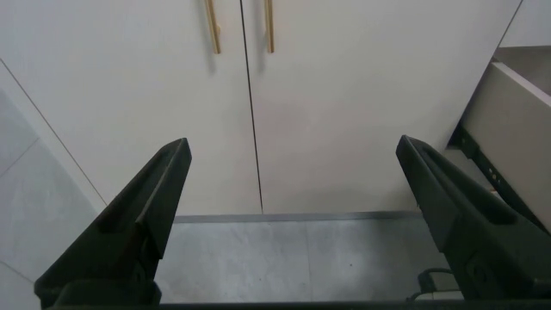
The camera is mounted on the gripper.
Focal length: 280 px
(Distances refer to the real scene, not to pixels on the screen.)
the spot at (233, 138) ↔ the spot at (441, 15) distance: 15.4 inches.
farther item, the spot at (281, 210) vs the spot at (490, 69): The spot at (281, 210).
deeper of the spot at (90, 40) and the spot at (233, 138): The spot at (233, 138).
the spot at (186, 27) depth from viewpoint: 15.9 inches.
depth at the spot at (441, 15): 15.8 inches.
dist the spot at (281, 210) to the spot at (90, 40): 20.5 inches.
the spot at (139, 77) depth estimate: 18.0 inches.
